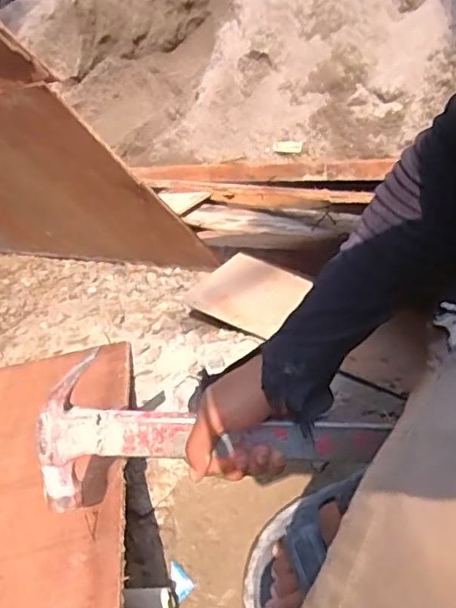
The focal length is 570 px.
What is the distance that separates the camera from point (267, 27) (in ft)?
6.52

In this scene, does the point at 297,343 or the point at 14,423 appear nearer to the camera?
the point at 297,343

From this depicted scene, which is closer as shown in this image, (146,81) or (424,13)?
(424,13)

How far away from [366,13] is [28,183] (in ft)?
4.01

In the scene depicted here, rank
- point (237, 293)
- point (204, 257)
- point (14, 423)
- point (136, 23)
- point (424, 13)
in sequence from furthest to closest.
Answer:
1. point (136, 23)
2. point (424, 13)
3. point (204, 257)
4. point (237, 293)
5. point (14, 423)

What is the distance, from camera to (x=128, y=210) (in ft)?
3.37

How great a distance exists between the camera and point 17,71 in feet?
2.48

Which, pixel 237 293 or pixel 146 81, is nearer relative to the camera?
pixel 237 293

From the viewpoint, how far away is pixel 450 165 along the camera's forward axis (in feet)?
1.25

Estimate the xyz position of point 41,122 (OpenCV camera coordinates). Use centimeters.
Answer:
(-27.9, -27.2, 84.0)

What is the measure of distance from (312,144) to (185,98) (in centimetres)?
69.3

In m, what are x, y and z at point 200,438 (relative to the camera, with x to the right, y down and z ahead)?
(-0.021, 0.102, 0.439)

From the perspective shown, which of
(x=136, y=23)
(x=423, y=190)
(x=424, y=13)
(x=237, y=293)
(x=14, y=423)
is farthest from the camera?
(x=136, y=23)

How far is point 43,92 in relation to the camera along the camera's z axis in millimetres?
754

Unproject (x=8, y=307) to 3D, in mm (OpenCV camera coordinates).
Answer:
(-463, 8, 1198)

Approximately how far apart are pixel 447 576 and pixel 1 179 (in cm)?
114.0

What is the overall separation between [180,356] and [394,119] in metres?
1.21

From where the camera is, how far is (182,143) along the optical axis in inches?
78.64

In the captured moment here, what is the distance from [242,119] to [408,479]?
1739mm

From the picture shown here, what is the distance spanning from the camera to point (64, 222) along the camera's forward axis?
3.983 ft

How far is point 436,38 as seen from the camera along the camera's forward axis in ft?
5.39

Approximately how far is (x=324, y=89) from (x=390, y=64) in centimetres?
21.7

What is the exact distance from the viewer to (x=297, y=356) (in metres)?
0.44
